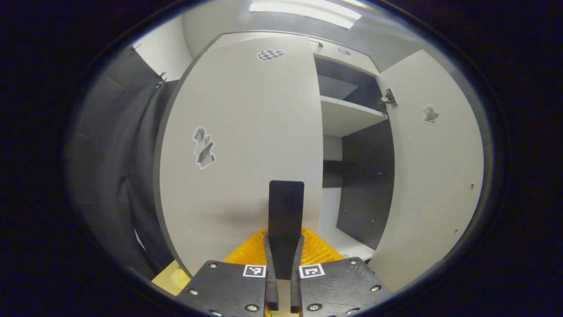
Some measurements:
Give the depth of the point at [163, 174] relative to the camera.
13.7 centimeters

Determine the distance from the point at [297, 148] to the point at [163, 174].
18.0 centimeters

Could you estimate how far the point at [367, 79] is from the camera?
31.4 centimeters

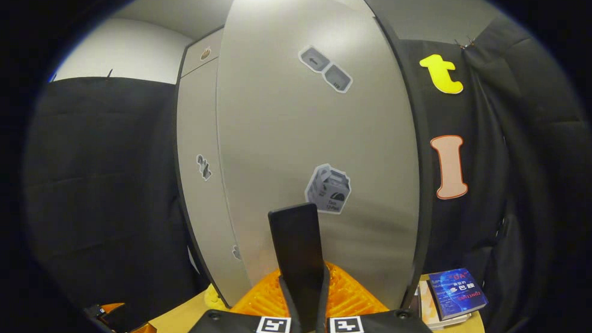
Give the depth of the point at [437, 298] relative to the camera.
33.1 centimeters

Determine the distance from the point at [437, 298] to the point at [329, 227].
59.8 centimeters

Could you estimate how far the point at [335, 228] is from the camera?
14.4 centimeters

